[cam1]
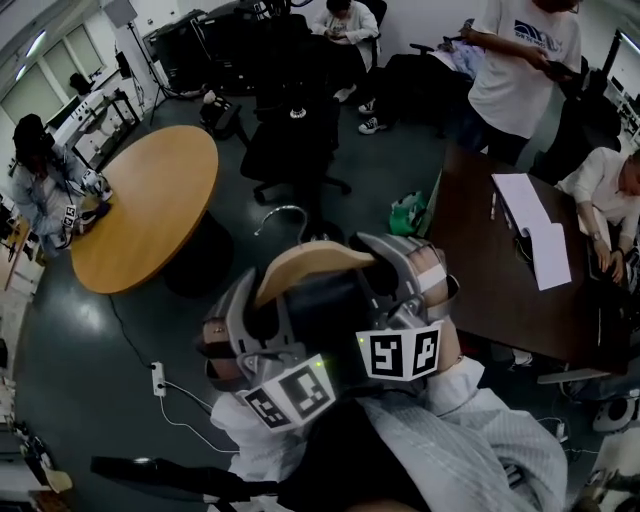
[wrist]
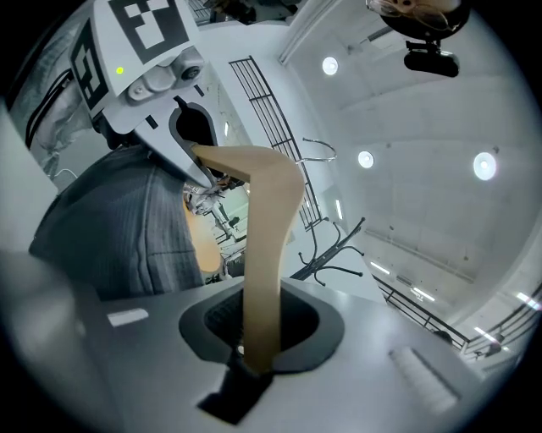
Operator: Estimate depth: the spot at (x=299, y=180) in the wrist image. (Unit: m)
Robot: 0.10 metres.
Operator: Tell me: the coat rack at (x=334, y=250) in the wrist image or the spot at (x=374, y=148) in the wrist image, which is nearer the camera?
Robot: The coat rack at (x=334, y=250) in the wrist image.
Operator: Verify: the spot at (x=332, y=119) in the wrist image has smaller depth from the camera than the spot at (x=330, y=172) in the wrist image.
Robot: Yes.
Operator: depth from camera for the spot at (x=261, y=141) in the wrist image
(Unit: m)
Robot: 3.57 metres.
